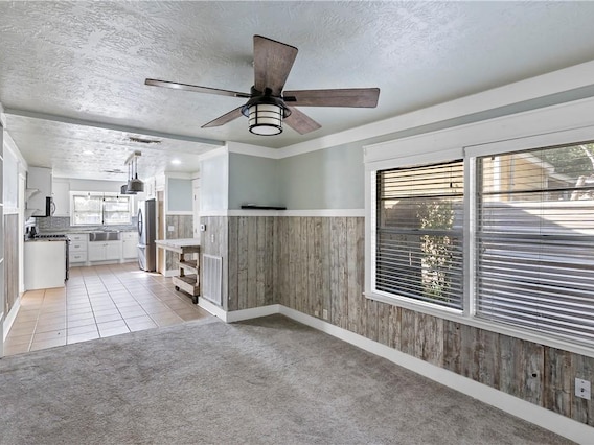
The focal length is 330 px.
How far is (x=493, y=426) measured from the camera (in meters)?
2.30

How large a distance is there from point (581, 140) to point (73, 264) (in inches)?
417

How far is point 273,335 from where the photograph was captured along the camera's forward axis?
3.99 meters

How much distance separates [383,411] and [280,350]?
1.36m

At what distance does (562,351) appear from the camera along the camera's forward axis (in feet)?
7.33

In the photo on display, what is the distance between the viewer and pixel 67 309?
16.4 feet

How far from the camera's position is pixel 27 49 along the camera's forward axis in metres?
2.03

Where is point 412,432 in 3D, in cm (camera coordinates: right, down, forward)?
(78, 143, 224)

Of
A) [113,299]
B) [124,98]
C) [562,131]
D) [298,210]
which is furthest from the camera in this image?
[113,299]

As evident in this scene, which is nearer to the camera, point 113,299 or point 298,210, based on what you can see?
point 298,210

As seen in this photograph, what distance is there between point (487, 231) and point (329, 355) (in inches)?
76.6

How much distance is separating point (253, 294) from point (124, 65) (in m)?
3.30

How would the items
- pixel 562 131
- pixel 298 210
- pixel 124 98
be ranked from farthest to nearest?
1. pixel 298 210
2. pixel 124 98
3. pixel 562 131

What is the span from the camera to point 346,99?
1961 mm

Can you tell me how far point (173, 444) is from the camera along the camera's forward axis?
2112 mm

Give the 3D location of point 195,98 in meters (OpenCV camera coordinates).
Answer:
(-0.88, -1.08, 2.87)

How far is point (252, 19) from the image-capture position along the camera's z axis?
170 centimetres

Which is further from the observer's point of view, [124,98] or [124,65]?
[124,98]

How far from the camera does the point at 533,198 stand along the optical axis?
94.4 inches

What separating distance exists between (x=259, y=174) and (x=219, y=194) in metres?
0.65

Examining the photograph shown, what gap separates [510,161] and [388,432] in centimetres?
217

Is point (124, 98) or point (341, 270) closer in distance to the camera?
point (124, 98)

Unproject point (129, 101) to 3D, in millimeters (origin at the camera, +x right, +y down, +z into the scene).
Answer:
(-1480, -1066, 2921)
